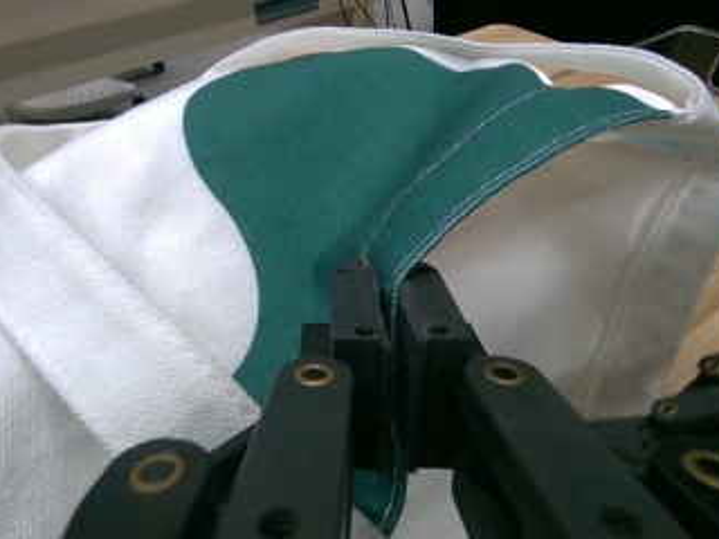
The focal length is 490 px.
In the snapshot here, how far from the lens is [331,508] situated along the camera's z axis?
1.88 inches

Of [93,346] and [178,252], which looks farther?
[178,252]

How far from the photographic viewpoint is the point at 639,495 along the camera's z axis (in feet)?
0.163

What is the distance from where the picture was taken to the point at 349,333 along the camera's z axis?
0.078 meters

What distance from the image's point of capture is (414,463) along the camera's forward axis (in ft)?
0.278

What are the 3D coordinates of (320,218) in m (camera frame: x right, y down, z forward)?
(-0.011, -0.014, 0.134)

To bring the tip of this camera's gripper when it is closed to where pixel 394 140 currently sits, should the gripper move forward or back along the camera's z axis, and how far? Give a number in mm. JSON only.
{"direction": "forward", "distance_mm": 32}

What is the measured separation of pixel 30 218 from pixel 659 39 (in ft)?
1.595

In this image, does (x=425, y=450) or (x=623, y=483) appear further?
(x=425, y=450)

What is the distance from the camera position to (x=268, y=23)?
1.478 metres

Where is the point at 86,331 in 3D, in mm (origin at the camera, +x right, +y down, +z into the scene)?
(-47, 11, 80)

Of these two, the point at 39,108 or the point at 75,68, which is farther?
the point at 39,108

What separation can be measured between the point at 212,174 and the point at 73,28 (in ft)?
4.559

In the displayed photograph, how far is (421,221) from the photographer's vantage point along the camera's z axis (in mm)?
103

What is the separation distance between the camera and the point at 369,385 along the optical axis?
0.078m

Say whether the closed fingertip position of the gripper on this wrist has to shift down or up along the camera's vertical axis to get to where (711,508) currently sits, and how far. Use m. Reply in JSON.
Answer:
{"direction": "down", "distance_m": 0.017}

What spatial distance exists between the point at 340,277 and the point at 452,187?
32mm

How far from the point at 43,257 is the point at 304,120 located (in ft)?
0.287

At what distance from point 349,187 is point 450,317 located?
66 mm

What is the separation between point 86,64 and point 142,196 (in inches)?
56.01

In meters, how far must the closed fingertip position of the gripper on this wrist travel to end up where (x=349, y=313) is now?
0.031

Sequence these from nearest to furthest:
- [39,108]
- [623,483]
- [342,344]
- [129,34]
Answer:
[623,483], [342,344], [129,34], [39,108]

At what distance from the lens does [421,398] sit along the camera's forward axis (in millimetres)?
80

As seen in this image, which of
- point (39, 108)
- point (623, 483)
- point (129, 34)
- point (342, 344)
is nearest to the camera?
point (623, 483)

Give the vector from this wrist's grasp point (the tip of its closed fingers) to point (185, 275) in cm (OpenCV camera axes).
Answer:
(-4.4, -0.6, 0.1)

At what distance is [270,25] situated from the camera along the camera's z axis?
4.870 ft

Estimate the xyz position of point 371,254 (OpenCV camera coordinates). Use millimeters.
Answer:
(2, -3, 104)
